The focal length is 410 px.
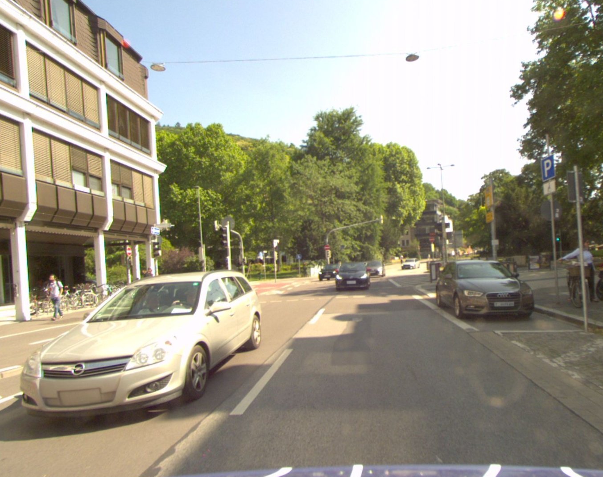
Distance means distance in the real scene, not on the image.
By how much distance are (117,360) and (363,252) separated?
62688 millimetres

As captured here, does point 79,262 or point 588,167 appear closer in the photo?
point 79,262

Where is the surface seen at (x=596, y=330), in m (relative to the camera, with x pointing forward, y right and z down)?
(6.80, 5.55, 1.71)

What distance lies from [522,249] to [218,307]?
45258 mm

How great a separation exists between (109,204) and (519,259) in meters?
34.9

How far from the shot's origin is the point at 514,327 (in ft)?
27.5

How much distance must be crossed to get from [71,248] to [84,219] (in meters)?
4.45

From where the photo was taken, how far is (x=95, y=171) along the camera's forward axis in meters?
21.0

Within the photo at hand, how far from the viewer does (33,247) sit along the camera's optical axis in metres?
20.8

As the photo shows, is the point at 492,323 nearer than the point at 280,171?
Yes

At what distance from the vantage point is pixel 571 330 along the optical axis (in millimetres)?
7690

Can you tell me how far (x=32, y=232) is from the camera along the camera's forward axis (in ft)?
57.0

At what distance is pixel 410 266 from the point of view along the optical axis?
5320cm

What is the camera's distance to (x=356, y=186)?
5558 cm

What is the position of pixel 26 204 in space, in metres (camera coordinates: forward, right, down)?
(16.54, -9.78, -1.16)

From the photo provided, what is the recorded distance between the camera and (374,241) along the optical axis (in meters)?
65.8

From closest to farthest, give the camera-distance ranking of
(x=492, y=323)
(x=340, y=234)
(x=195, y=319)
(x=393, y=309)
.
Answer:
1. (x=195, y=319)
2. (x=492, y=323)
3. (x=393, y=309)
4. (x=340, y=234)

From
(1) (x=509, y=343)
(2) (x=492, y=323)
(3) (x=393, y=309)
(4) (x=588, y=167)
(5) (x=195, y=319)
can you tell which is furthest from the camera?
(4) (x=588, y=167)

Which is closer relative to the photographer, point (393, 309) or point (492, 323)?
point (492, 323)

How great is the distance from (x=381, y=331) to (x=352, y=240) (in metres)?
56.0

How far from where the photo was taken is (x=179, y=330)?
16.6 ft

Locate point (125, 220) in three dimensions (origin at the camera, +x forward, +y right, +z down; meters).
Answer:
(22.63, -8.76, -0.84)

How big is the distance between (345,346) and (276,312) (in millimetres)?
6846
